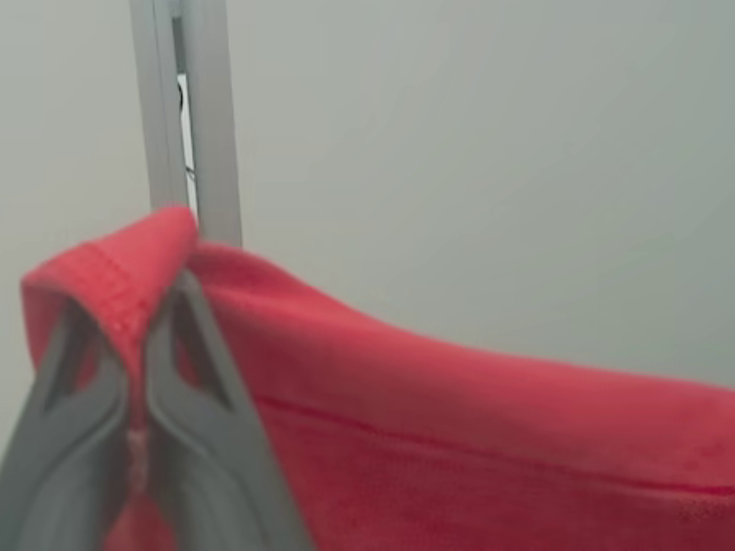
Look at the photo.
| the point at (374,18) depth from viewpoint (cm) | 68.0 |
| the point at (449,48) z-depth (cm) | 71.2 |
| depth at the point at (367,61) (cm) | 68.8 |
